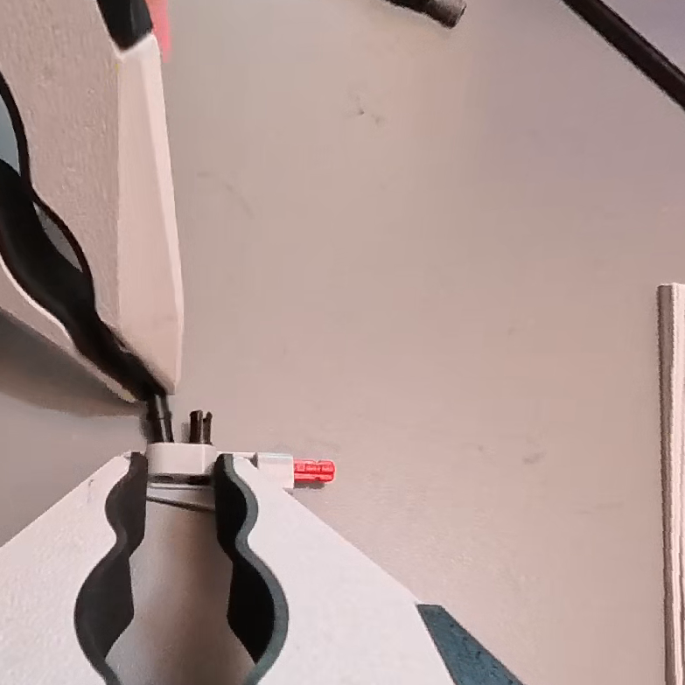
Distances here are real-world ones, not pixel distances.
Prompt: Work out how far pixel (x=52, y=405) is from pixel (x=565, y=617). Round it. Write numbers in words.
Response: Twelve centimetres

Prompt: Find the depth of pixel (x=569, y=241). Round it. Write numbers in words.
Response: Twenty-one centimetres

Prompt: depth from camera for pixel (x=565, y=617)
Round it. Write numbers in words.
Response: Sixteen centimetres

